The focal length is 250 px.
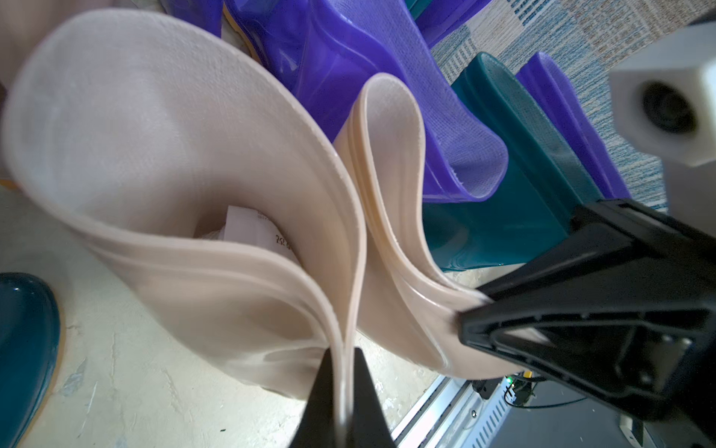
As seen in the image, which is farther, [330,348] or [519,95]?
[519,95]

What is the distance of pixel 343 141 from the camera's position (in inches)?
4.86

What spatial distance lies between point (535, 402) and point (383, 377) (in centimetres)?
32.2

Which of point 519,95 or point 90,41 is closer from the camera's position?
point 90,41

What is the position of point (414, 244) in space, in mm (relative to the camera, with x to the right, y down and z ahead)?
(28, 9, 129)

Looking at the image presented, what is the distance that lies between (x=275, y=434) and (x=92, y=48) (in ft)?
1.133

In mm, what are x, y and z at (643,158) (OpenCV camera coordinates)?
(528, -114, 490)

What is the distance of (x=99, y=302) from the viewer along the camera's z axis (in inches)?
9.66

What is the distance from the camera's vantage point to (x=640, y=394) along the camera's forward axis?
113 millimetres

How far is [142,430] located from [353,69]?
1.148ft

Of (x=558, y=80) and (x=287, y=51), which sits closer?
(x=558, y=80)

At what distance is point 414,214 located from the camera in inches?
5.11

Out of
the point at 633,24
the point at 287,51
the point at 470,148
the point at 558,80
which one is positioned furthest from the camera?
the point at 633,24

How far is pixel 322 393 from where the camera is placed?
67 millimetres

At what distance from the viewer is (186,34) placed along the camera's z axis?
8.4 centimetres

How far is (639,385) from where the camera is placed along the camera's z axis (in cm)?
11.3

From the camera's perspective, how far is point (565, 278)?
0.125 metres

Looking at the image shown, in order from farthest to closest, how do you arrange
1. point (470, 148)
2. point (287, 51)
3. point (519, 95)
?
point (287, 51), point (519, 95), point (470, 148)

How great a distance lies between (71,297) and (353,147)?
12.63 inches

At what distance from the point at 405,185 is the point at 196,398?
0.983 feet

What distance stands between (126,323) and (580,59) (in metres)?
0.820

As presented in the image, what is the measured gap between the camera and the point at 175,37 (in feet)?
0.277

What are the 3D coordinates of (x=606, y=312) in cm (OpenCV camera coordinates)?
(9.9, 3.3, 10.6)
